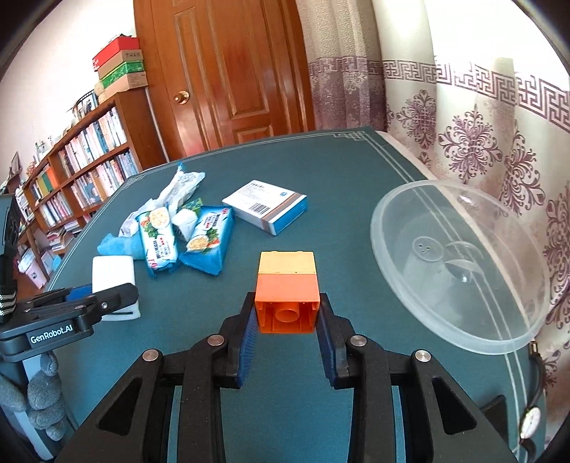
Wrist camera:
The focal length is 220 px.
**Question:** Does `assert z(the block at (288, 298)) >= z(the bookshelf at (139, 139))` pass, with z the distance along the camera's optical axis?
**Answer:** no

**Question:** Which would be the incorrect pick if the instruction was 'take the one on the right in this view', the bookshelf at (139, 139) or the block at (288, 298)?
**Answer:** the bookshelf

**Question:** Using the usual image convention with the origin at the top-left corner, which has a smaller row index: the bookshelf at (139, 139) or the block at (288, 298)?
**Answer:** the bookshelf

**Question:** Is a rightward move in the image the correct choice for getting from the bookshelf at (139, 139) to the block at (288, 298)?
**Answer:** yes

